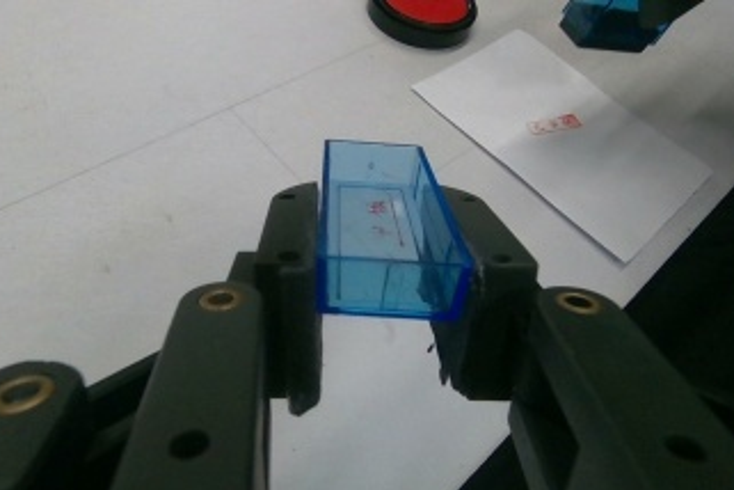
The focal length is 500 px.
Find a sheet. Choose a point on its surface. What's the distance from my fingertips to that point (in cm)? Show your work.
Where the fingertips would meet: pixel (360, 253), depth: about 10.8 cm
Sheet: pixel (568, 136), depth: about 28.1 cm
Ahead = object depth - fingertip depth = 28.1 - 10.8 = 17.3 cm
Right of the fingertips: about 12.6 cm
Down from the fingertips: about -7.4 cm
Straight-line distance = sqrt(ahead^2 + right^2 + down^2) = sqrt(17.3^2 + 12.6^2 + (-7.4)^2) = 22.6 cm
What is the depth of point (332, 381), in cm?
18.9
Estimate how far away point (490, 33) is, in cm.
32.1
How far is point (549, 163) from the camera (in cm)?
26.7
